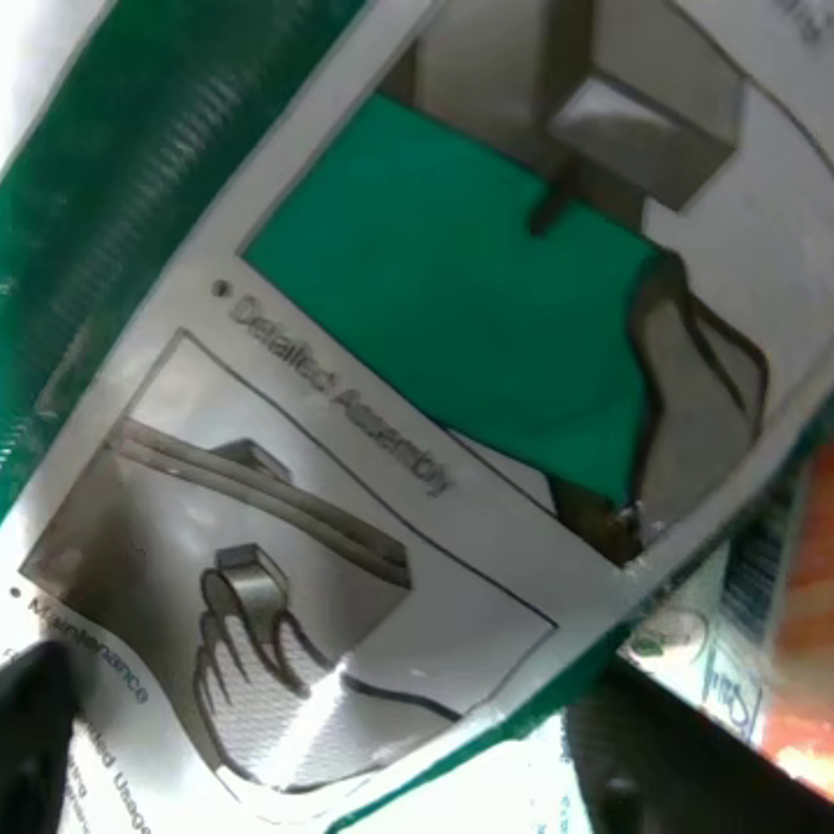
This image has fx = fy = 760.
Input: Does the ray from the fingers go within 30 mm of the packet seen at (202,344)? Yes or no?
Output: No.
